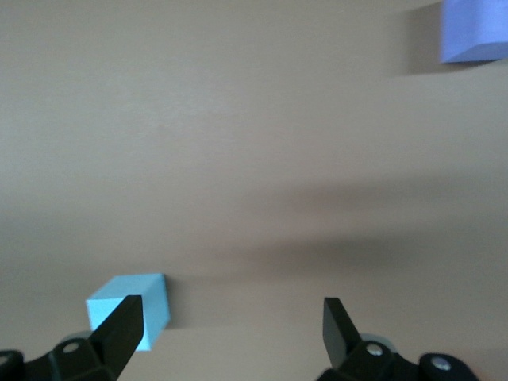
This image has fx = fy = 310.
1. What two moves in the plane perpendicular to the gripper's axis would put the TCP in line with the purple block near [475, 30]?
The in-plane displacement from the gripper axis to the purple block near [475, 30] amounts to 19.7 centimeters right and 18.4 centimeters up.
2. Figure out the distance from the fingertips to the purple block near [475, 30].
The gap from the gripper tips to the purple block near [475, 30] is around 29.3 centimeters.
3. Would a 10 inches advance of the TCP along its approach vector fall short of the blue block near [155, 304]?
no
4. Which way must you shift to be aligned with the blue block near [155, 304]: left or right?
To grasp the blue block near [155, 304], the jaws have to slide left.
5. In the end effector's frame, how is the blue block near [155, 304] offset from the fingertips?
The fingertips will meet the blue block near [155, 304] after a gripper-frame move of 10.1 centimeters left, 8.9 centimeters down and 17.5 centimeters forward.
